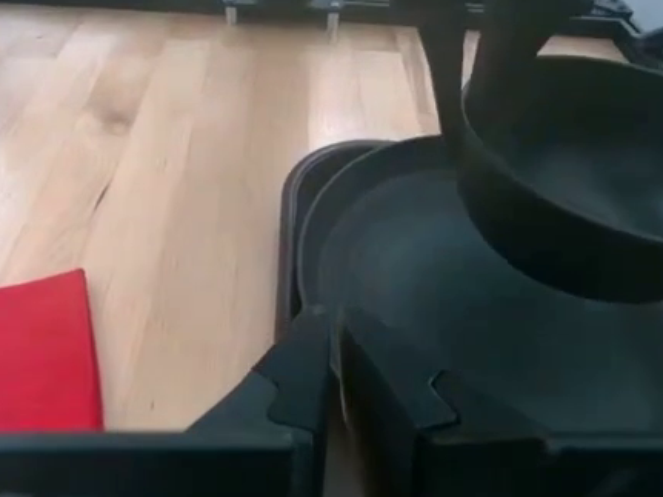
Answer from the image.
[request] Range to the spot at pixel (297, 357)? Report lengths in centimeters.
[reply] 7.8 cm.
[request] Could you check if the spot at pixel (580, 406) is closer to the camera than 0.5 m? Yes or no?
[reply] Yes.
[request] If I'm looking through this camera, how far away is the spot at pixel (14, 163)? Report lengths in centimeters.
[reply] 34.7 cm.
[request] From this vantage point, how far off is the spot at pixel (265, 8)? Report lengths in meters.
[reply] 0.522 m.
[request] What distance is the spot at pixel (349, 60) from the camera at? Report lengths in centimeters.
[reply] 49.4 cm.
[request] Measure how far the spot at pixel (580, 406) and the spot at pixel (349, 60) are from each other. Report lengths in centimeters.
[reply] 36.9 cm.
